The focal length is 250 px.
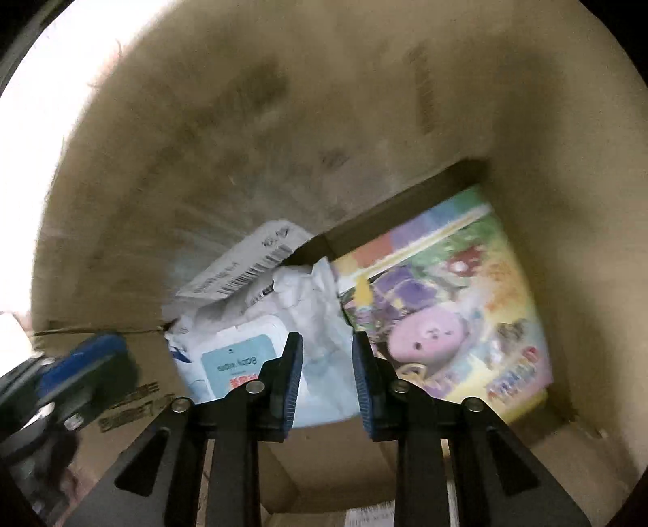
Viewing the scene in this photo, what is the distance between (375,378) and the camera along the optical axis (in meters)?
0.078

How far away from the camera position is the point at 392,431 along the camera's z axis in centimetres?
6.1

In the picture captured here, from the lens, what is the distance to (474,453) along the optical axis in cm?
4.1

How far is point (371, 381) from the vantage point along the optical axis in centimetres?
7.7

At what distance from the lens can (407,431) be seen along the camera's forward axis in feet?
0.174

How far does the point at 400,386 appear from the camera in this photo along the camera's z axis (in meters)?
0.072

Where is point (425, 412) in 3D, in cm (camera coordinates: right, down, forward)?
(2.9, 4.0, 5.8)

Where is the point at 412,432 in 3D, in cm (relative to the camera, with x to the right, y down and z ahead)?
(2.3, 4.2, 5.2)

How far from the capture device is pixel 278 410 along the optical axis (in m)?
0.068

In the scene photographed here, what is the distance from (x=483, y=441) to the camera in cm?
4.4

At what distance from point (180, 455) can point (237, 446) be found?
0.016m

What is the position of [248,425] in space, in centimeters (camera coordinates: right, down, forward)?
(-2.1, 4.3, 5.8)

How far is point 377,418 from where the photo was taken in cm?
6.3
